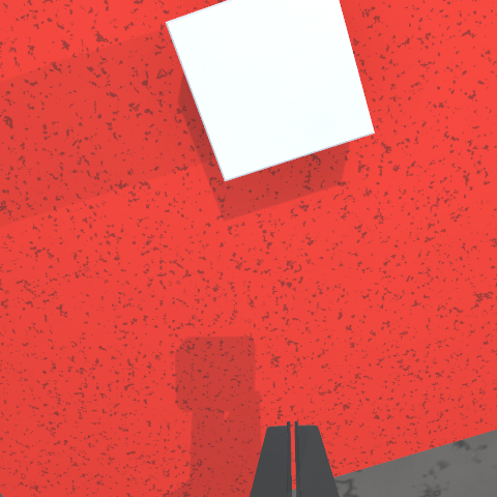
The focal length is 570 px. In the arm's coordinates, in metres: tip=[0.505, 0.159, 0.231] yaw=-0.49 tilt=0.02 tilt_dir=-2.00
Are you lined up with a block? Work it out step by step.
Block: pixel (271, 80)
Where the gripper would land: (287, 211)
Gap right in the image ≈ -0.004 m
Gap up in the image ≈ 0.060 m
Image right, in the arm's axes = (cos(yaw), sin(yaw)) = (cos(-0.49), sin(-0.49)) = (0.882, -0.471)
Image up, in the arm's axes = (-sin(yaw), cos(yaw)) = (0.471, 0.882)
Move = gap right × image right + gap up × image up = -0.004 × (0.882, -0.471) + 0.060 × (0.471, 0.882) = (0.025, 0.055) m
New position = tip + move = (0.505, 0.159) + (0.025, 0.055) = (0.530, 0.214) m
Distance to move = √(0.025² + 0.055²) = 0.060 m
Lined up (within 0.02 m)? 0.060 ≥ 0.02, so no
